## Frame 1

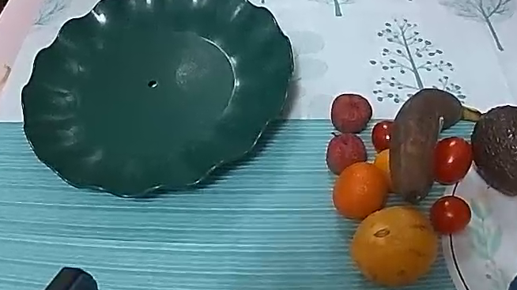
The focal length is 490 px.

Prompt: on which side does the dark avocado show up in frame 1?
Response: right

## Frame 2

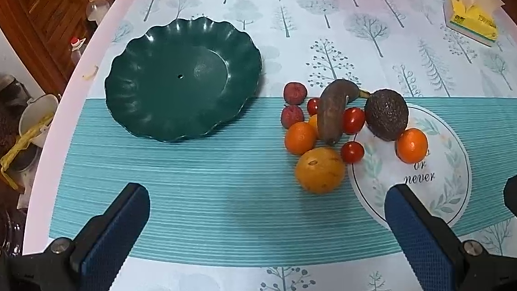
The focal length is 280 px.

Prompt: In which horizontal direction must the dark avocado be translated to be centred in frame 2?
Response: left

